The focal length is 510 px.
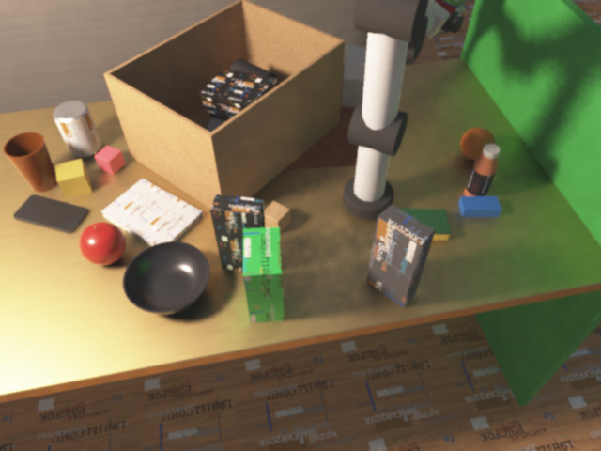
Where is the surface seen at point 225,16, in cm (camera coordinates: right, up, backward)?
(-17.4, 48.6, -119.1)

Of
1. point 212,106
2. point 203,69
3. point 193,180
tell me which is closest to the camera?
point 193,180

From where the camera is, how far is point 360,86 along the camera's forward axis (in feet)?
4.104

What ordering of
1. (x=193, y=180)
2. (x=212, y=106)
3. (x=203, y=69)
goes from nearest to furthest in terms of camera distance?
(x=193, y=180) → (x=212, y=106) → (x=203, y=69)

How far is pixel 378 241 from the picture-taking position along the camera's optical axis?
0.859m

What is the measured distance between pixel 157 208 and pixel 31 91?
0.890m

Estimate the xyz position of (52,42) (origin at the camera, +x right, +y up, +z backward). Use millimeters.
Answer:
(-741, 545, -1527)

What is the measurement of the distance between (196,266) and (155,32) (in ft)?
3.066

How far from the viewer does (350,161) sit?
3.845 ft

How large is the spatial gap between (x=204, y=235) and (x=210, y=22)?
49.9 cm

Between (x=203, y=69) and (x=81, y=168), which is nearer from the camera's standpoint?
(x=81, y=168)

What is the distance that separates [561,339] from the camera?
1192mm

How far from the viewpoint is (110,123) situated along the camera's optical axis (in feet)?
4.140

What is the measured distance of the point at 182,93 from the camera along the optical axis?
47.33 inches

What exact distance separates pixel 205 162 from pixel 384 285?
40.4cm

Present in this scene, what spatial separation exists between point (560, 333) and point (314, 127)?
0.745 m

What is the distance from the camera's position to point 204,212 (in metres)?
1.072

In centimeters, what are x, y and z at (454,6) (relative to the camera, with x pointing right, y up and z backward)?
(34.2, 48.6, -113.3)

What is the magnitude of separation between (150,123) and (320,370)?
87.3 cm

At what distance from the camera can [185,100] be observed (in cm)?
122.0

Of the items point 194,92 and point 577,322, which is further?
point 194,92

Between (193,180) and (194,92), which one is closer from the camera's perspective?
(193,180)

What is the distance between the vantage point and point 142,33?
61.43 inches
